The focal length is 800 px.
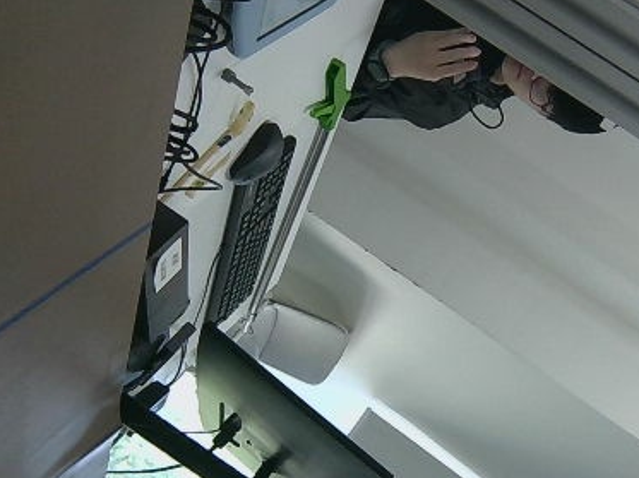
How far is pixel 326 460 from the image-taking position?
41.80 inches

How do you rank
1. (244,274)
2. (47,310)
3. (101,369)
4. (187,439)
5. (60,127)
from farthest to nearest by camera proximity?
(244,274) → (187,439) → (101,369) → (47,310) → (60,127)

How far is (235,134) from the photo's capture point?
43.47 inches

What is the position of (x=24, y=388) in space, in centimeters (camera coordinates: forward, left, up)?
(78.5, 27.9, -14.3)

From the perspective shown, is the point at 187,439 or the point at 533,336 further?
the point at 533,336

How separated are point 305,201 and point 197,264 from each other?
0.36 metres

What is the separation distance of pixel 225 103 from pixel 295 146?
337 mm

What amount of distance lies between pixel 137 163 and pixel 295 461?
1.949ft

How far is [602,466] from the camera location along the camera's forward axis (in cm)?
237.3

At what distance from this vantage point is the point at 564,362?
234.7cm

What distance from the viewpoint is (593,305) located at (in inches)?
97.88

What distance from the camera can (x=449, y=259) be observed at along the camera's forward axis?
98.07 inches

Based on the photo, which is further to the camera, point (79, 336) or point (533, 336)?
point (533, 336)

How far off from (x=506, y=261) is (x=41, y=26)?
7.170 feet

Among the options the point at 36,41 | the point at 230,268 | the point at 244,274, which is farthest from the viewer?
the point at 244,274

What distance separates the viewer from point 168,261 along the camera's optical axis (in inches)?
39.79

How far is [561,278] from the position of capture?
8.221 feet

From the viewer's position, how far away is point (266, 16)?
0.93 metres

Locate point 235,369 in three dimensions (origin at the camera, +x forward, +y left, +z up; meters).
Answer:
(1.061, 0.110, -0.172)

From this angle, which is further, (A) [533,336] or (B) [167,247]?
(A) [533,336]

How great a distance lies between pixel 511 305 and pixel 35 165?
6.668 feet

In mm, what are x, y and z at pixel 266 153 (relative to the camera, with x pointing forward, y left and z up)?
(1200, 77, 125)

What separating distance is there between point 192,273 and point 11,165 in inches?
30.00
